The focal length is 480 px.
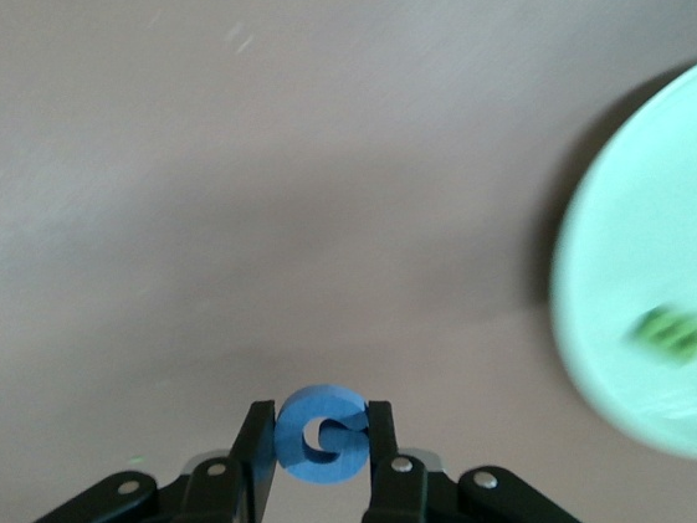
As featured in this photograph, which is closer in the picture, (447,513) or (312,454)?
(447,513)

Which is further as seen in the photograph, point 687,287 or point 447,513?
point 687,287

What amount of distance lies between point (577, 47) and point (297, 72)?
0.126 meters

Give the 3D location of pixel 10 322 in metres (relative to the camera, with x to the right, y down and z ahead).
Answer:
(-0.177, 0.032, 0.251)

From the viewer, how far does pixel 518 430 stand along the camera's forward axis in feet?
0.863

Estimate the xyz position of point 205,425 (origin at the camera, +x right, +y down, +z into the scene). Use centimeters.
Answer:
(-7.9, 9.0, 26.6)

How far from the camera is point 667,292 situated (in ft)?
0.781

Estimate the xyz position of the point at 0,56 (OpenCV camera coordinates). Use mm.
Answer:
(-158, -93, 216)

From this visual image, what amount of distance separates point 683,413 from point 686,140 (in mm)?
139

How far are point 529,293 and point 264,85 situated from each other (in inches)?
6.44

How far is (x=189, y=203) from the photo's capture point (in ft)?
0.763

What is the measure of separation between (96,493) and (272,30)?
0.614 ft

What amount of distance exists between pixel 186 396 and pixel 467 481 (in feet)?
0.629

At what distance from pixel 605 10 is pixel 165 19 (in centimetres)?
19.4

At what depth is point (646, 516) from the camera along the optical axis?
0.911ft

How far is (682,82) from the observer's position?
0.190 m

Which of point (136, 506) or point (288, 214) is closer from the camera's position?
point (136, 506)

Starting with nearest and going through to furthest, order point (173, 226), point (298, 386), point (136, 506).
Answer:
point (136, 506) → point (173, 226) → point (298, 386)

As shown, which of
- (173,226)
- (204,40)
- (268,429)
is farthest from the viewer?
(173,226)

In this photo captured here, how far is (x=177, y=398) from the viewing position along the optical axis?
0.859 ft

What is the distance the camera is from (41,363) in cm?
25.8

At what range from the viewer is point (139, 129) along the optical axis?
22.4 centimetres

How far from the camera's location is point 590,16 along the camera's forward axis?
20.7cm
